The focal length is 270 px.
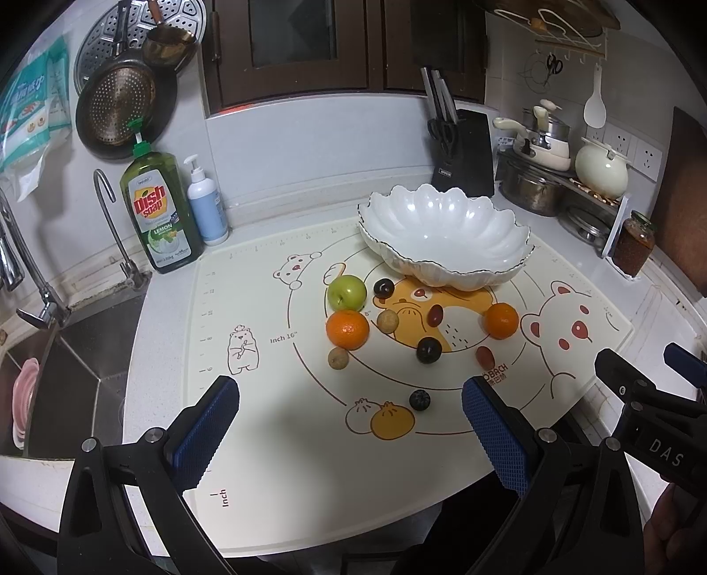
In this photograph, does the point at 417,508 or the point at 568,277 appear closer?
the point at 417,508

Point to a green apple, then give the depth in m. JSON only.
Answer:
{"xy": [347, 292], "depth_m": 0.320}

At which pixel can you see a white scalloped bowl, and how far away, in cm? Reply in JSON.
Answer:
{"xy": [446, 235], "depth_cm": 47.3}

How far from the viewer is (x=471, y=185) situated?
0.574 metres

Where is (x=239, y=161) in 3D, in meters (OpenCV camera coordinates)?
(-0.226, -0.284, 0.470)

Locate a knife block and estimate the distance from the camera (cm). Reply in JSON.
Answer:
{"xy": [464, 151], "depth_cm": 50.3}

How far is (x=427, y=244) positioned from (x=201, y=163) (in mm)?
467

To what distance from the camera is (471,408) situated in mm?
100

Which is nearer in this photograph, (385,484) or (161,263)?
(385,484)

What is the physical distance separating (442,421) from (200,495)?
0.821 feet

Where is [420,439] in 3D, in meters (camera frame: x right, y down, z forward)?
(0.065, 0.130, 0.226)

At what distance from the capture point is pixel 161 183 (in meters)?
0.339

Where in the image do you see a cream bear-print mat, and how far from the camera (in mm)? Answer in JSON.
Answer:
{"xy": [287, 420], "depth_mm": 246}

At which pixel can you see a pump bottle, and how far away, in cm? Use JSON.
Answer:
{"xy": [206, 208], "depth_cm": 43.7}

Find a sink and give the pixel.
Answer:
[58, 363]

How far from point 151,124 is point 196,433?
54.4 cm

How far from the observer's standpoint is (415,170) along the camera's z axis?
63.0cm

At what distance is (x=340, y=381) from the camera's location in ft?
0.909

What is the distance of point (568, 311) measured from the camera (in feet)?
1.083

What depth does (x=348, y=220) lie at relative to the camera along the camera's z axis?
1.744ft

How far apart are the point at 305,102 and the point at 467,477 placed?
0.643 meters

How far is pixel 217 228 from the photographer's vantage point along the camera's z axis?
1.556 feet

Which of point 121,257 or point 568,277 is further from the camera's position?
point 121,257
